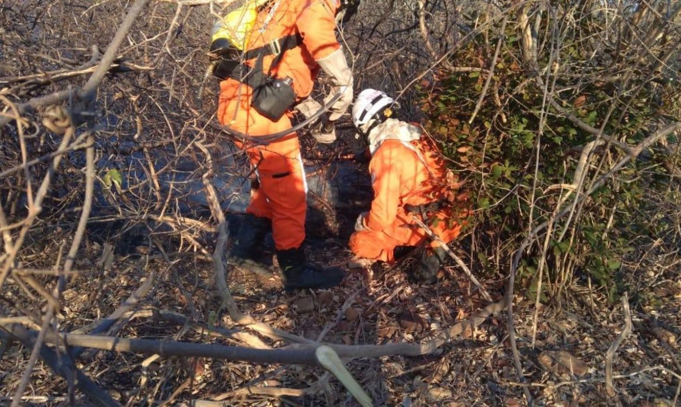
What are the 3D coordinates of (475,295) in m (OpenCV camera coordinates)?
(0.92, 0.63, 3.55)

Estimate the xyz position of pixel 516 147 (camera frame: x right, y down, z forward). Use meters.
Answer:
(1.04, -0.33, 3.09)

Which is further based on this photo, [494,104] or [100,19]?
[100,19]

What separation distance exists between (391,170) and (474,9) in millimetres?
1343

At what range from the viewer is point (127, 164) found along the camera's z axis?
3.97 m

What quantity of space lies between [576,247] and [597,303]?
0.52 meters

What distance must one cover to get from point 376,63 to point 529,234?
7.16ft

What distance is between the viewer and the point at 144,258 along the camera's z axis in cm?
370

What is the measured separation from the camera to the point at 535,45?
2.98 meters

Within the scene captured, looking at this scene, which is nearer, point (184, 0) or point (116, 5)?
point (184, 0)

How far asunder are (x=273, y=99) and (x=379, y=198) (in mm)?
998

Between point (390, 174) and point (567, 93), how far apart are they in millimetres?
1219

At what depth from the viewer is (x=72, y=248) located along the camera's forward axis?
4.49 feet

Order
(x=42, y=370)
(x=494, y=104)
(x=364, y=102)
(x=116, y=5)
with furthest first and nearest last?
(x=116, y=5) > (x=364, y=102) > (x=494, y=104) > (x=42, y=370)

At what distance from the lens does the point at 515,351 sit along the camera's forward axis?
8.50 ft

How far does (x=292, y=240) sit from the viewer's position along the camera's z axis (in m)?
3.85

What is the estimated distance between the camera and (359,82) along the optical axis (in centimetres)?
468

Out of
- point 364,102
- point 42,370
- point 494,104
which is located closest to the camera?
point 42,370

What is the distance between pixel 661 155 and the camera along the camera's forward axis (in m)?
3.02

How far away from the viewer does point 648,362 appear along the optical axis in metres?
2.93

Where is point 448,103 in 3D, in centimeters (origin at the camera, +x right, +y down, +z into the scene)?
(73, -68, 350)

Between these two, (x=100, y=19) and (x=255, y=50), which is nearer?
(x=255, y=50)

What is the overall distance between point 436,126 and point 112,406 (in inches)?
103
